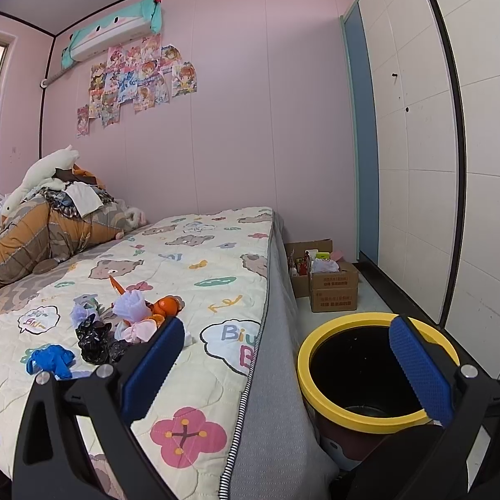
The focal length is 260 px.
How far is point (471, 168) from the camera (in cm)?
66.7
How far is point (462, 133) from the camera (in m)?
0.671
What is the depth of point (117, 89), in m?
1.472
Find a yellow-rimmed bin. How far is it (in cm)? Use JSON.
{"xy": [361, 398], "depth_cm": 49.9}
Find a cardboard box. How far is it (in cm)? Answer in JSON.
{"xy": [333, 292], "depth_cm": 146.1}
